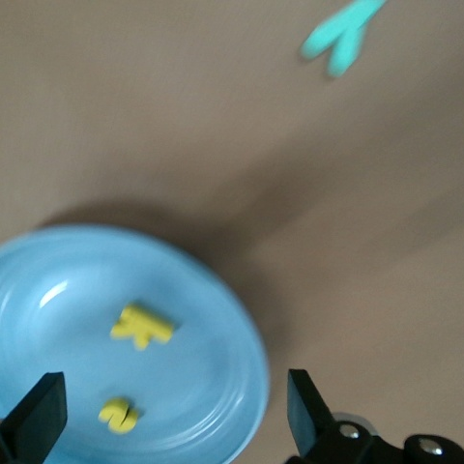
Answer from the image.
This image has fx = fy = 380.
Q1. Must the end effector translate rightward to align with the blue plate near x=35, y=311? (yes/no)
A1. no

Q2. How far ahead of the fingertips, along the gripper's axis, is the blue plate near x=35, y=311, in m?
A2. about 0.071 m

